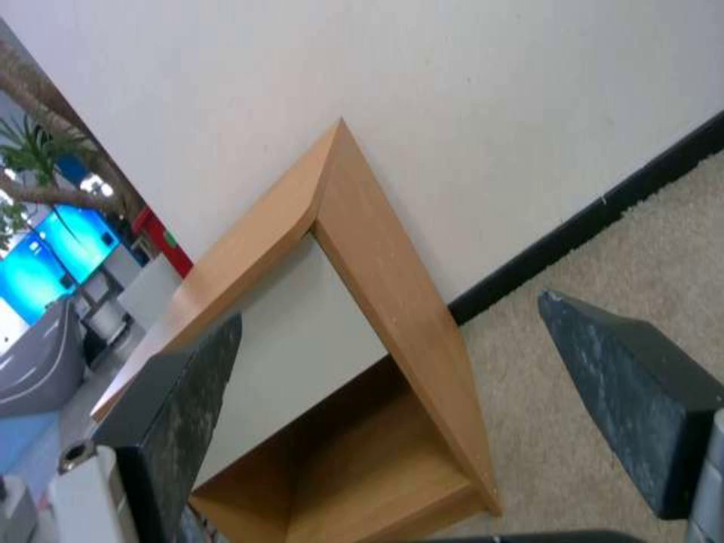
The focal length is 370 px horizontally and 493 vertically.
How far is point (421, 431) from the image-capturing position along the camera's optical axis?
0.635 meters

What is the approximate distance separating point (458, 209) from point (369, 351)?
388mm

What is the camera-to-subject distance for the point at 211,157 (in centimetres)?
72.1

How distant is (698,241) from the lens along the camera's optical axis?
60.2cm

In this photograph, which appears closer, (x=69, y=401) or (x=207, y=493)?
(x=207, y=493)

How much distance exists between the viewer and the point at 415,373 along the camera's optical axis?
0.450 metres

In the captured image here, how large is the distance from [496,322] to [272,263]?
555 mm

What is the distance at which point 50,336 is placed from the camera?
5.118 m

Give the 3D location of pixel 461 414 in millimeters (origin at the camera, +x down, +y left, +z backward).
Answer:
(159, -150, -555)

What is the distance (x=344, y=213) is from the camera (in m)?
0.458

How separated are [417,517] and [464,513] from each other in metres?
0.077

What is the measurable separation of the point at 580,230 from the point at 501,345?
241mm

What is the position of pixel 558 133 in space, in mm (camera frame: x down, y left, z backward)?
(-194, -362, -678)

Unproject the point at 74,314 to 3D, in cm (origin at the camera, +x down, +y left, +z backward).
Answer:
(44.8, 426.4, -541.5)

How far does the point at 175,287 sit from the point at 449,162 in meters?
0.861

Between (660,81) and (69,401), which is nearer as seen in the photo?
(660,81)

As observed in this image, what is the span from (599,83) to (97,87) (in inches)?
35.84

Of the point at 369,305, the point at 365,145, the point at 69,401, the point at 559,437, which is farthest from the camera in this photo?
the point at 69,401

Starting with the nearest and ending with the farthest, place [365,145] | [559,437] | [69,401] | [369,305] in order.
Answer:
[369,305] → [559,437] → [365,145] → [69,401]

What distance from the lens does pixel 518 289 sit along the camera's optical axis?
2.619ft

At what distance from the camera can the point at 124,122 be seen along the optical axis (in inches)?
27.72

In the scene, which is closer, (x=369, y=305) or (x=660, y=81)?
(x=369, y=305)

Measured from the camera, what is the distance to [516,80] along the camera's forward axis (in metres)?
0.649
